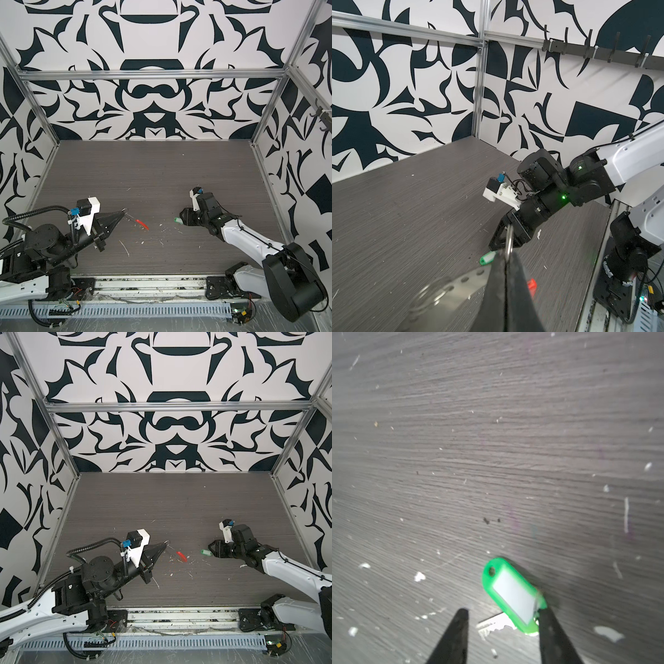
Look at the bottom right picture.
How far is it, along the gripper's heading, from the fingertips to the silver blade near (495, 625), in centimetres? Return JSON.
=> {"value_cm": 2.5}
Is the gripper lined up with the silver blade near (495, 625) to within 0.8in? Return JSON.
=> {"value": false}
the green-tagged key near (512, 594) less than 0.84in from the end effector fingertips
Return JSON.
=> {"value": false}
